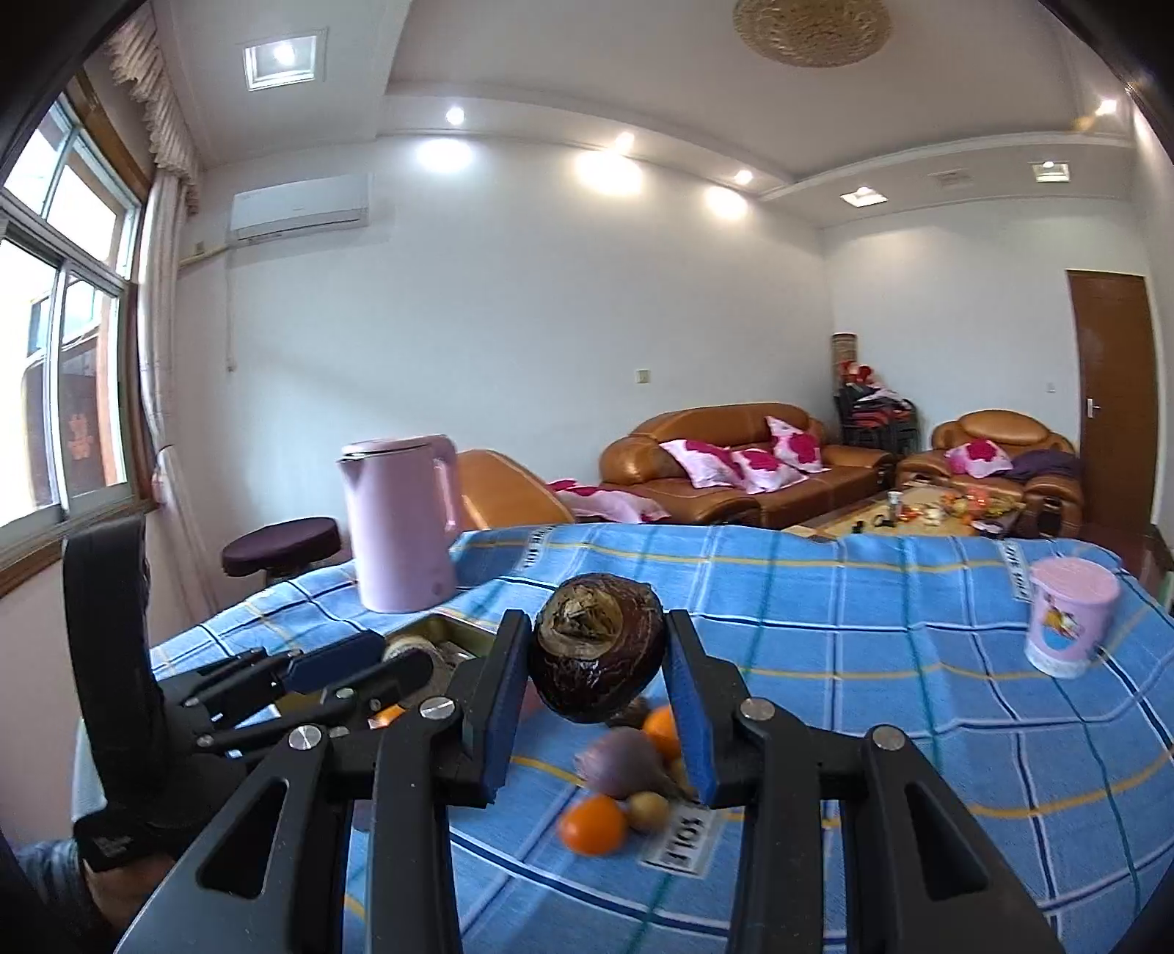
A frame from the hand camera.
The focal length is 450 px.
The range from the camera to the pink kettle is 20in.
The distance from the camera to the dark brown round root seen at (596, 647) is 4in.
